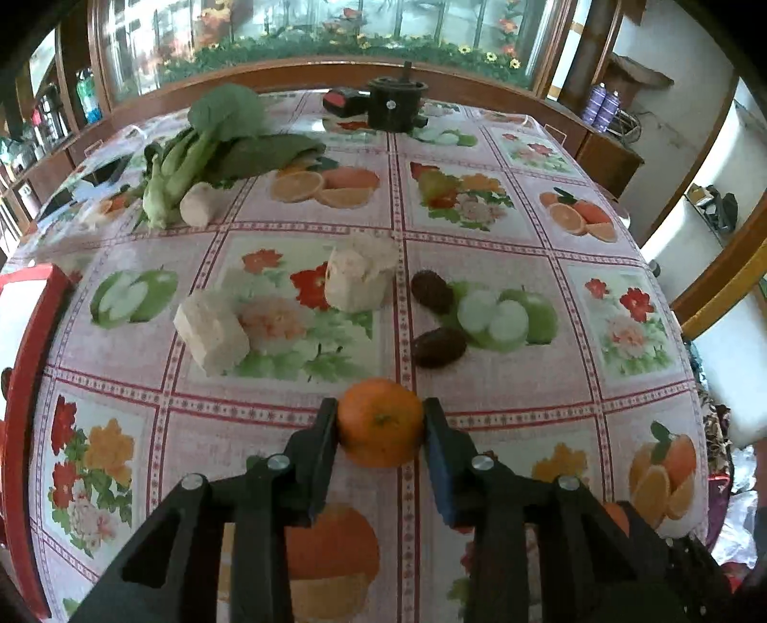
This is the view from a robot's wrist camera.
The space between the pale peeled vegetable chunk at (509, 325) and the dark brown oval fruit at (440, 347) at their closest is 3cm.
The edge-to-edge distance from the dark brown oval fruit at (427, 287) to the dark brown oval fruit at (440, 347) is 2cm.
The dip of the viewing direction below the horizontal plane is 57 degrees.
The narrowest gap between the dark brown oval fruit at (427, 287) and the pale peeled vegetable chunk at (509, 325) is 3cm.
